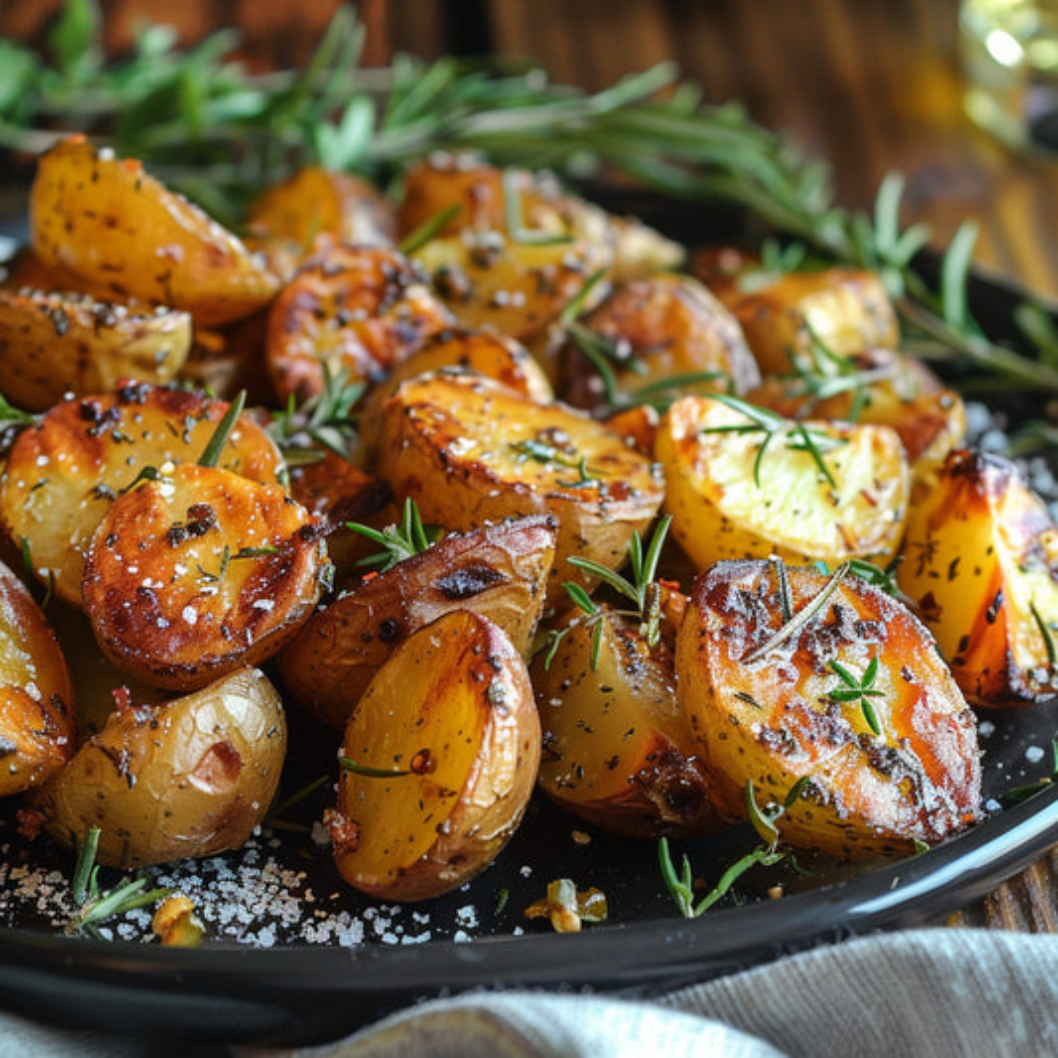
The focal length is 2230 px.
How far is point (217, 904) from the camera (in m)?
0.32
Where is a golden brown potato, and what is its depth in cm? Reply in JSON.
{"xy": [826, 711], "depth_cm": 32.0}
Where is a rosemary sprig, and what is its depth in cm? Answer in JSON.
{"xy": [100, 900], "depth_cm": 31.5}
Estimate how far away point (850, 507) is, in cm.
36.5
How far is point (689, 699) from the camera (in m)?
0.32
